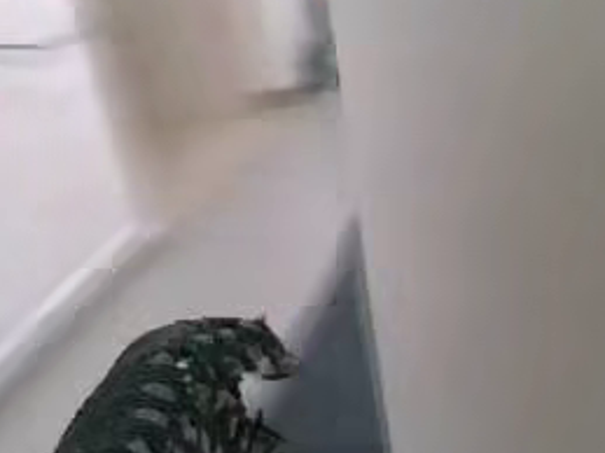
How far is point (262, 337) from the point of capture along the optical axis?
0.309 ft

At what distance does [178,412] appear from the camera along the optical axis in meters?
0.077

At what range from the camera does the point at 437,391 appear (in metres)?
0.059

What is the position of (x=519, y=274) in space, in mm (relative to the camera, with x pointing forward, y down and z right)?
(54, 3, 13)

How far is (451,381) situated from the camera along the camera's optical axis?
5.8 centimetres

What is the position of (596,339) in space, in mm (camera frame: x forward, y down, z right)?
(53, 7, 17)

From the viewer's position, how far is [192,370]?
82 mm

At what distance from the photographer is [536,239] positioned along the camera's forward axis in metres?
0.053

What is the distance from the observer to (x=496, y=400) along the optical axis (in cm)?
5.6

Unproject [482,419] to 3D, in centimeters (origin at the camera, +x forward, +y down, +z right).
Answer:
(5.7, 1.2, 1.1)

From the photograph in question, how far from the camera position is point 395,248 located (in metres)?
0.060

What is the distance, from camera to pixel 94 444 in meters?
0.071
